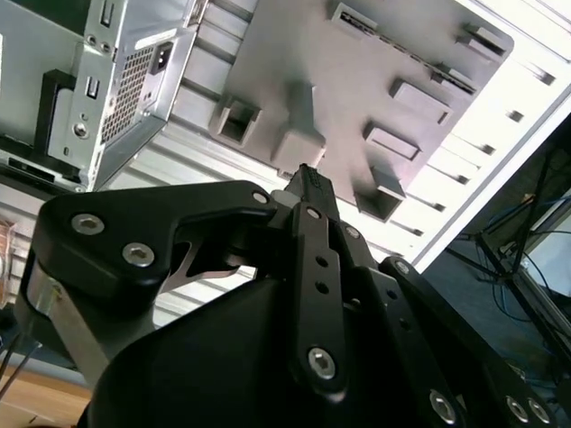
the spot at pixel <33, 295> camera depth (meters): 0.083
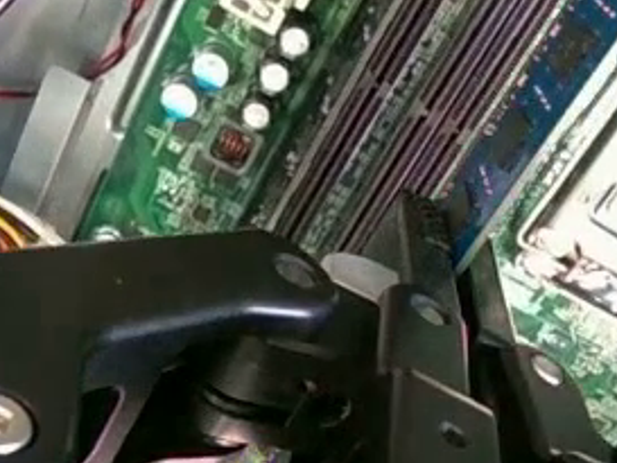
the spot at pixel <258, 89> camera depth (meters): 0.193
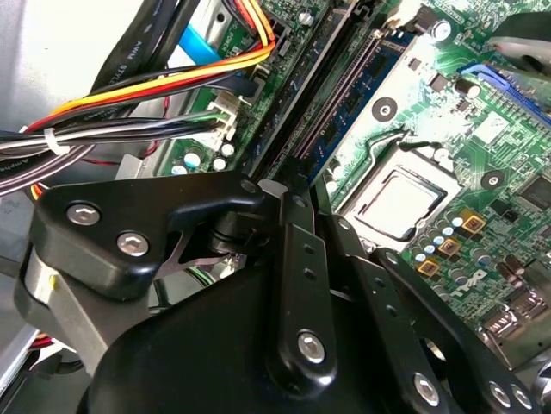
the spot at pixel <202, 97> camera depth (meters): 0.156
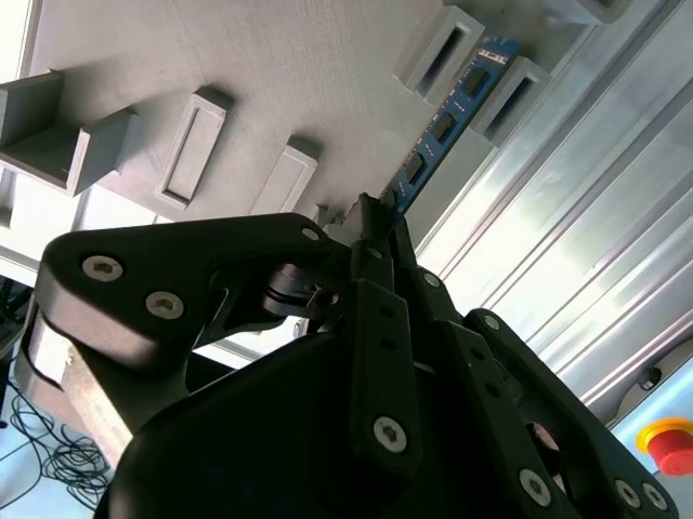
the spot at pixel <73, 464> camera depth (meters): 1.511
